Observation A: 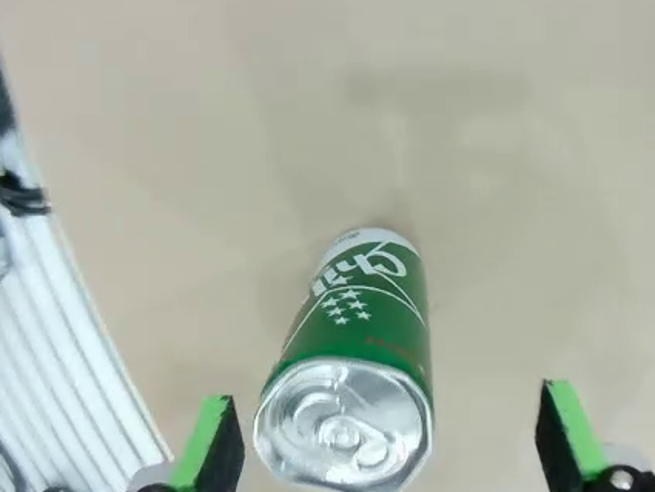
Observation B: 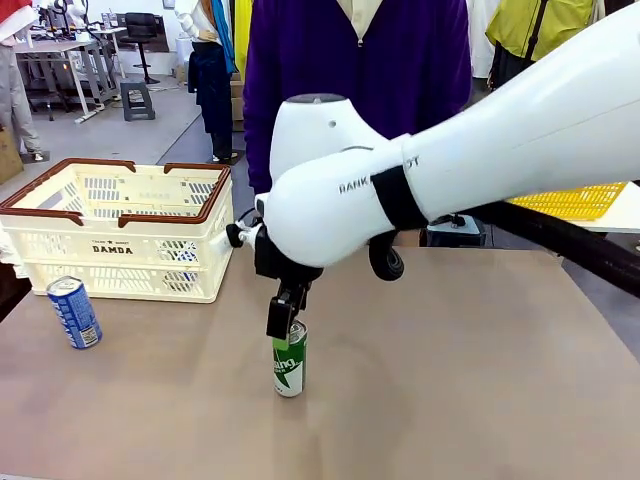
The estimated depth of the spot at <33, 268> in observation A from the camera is 44.8 cm.
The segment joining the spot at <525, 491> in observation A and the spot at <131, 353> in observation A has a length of 24.8 cm.
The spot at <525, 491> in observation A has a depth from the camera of 30.1 cm.
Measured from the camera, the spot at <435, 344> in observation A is 27.9 cm away.
